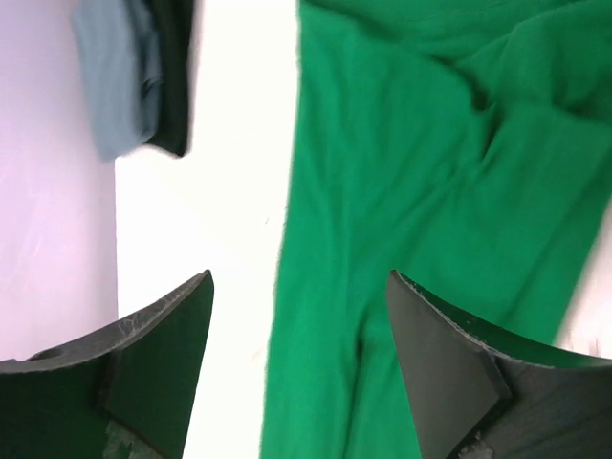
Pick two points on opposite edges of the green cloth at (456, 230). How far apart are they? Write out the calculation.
Actual span ≈ 22.0 cm
Edges: (287, 216), (592, 242)
Apparent span = √((592 - 287)² + (242 - 216)²) = 306 px
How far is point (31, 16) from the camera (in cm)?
52.9
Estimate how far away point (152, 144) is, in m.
0.468
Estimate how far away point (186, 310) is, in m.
0.116
